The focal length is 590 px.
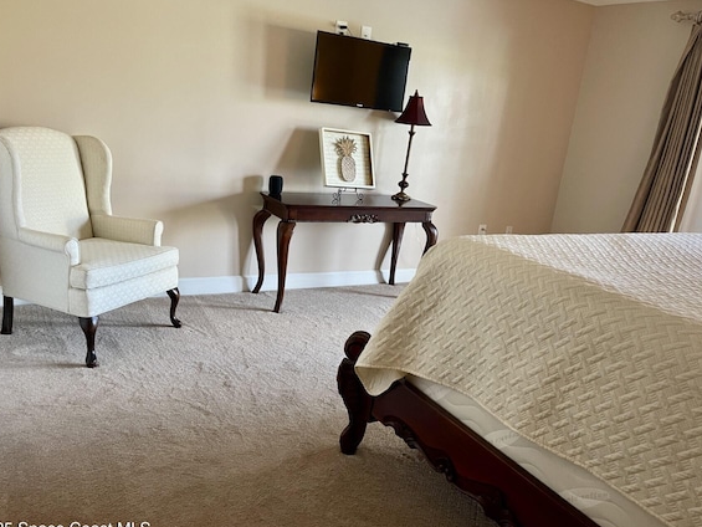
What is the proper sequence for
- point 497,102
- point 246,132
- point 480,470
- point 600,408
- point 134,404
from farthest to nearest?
1. point 497,102
2. point 246,132
3. point 134,404
4. point 480,470
5. point 600,408

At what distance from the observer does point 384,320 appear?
6.60 feet

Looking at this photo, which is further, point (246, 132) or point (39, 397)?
point (246, 132)

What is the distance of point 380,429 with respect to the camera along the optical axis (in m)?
2.53

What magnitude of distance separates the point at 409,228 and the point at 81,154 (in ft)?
7.78

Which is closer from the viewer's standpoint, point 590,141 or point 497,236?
point 497,236

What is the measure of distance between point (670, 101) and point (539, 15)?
1.19 m

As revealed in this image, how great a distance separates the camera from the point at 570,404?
1.47m

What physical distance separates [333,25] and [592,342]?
9.94 ft

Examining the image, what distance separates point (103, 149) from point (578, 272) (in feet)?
8.54

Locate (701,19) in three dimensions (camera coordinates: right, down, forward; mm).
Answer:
(2405, -1676, 3969)

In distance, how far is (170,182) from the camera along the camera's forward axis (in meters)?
3.63

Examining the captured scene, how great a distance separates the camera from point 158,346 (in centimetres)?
305

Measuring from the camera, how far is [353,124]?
13.4 feet

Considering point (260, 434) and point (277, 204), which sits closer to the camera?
point (260, 434)

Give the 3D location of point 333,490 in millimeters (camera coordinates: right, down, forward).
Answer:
(-61, 804, 2086)

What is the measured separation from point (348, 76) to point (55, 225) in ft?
6.55

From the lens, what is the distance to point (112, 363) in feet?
9.27

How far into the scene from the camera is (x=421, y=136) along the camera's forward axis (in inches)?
172

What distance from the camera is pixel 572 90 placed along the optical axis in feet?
16.1

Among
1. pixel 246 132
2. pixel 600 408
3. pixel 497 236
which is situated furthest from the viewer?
pixel 246 132

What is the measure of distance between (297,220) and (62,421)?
174 cm

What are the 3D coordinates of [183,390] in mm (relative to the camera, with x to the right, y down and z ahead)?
(-753, 572, 2648)
